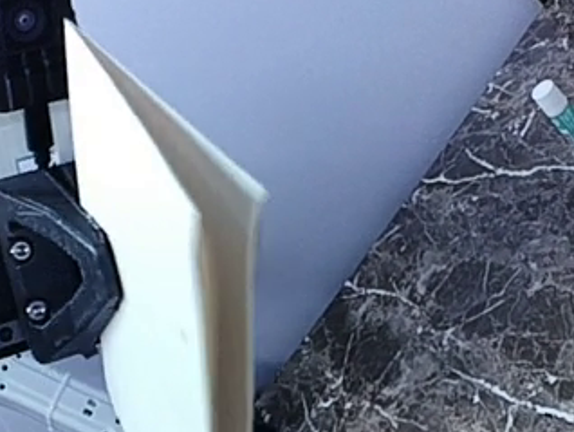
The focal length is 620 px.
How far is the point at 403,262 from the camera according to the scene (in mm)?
685

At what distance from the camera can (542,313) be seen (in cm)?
47.0

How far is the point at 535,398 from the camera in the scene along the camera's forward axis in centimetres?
42.2

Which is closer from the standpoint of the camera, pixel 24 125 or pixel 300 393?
pixel 24 125

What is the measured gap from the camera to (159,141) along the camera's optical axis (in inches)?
4.27

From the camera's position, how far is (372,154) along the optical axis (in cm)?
78.3

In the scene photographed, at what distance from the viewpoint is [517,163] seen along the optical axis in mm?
624

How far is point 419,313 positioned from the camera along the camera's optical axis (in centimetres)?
60.2

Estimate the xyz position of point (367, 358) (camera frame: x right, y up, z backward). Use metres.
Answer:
(0.083, -0.147, -0.624)

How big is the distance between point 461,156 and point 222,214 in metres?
0.66

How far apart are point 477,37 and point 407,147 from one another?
0.20 m

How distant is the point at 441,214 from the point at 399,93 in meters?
0.19

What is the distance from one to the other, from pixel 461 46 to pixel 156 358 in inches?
30.54

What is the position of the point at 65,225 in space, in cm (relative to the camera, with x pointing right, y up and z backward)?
(-5.9, -0.2, -15.8)

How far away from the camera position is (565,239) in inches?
19.57

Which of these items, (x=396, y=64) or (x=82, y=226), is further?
(x=396, y=64)

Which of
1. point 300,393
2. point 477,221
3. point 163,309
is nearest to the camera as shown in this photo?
point 163,309

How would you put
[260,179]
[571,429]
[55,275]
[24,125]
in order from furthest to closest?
1. [260,179]
2. [571,429]
3. [24,125]
4. [55,275]

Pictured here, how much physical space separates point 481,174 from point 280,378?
34.0 cm

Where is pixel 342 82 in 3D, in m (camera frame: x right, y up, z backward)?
(0.068, 0.167, -0.762)

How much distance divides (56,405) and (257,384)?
1.036 ft

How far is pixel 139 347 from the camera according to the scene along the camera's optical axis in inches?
5.53

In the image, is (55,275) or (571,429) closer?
(55,275)
